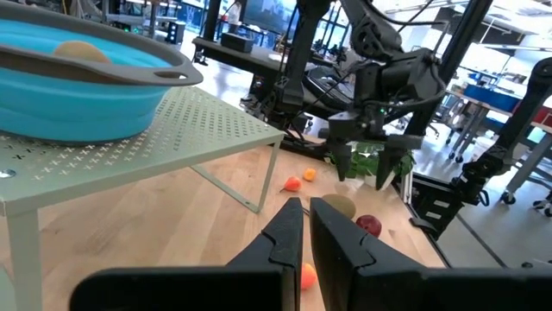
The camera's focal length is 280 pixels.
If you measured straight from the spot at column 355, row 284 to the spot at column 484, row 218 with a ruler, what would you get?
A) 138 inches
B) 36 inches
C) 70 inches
A) 138 inches

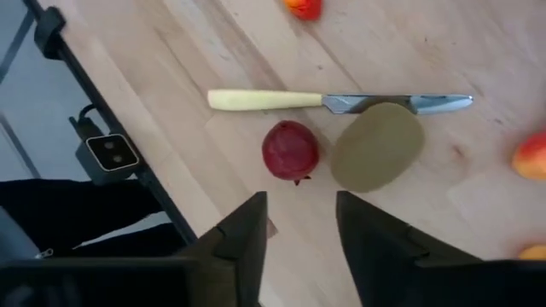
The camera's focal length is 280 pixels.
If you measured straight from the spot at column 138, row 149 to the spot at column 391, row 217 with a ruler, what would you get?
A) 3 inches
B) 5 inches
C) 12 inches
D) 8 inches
C) 12 inches

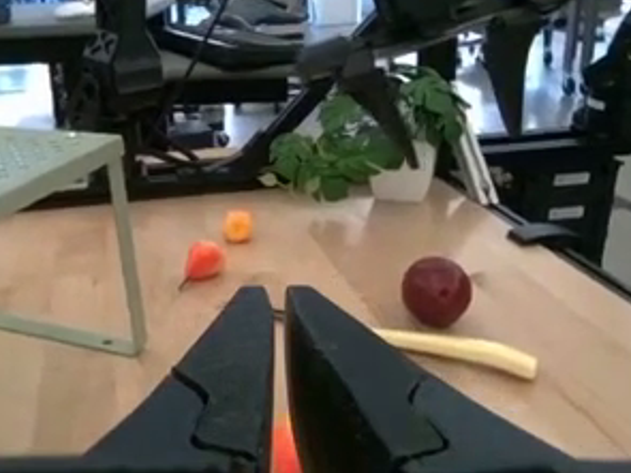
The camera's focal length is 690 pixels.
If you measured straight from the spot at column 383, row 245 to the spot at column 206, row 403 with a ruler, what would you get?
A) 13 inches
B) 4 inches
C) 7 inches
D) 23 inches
D) 23 inches

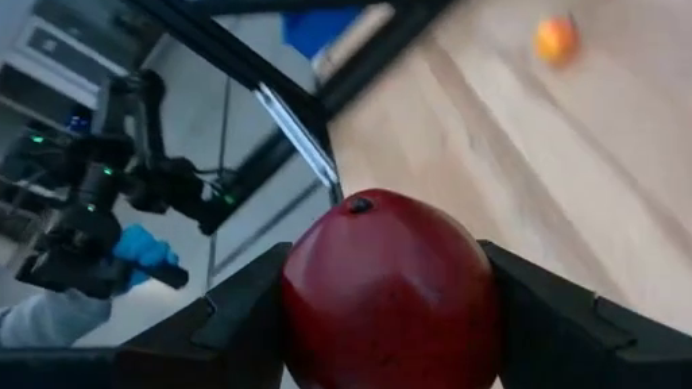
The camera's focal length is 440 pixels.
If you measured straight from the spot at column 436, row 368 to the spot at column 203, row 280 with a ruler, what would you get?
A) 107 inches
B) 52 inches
A) 107 inches

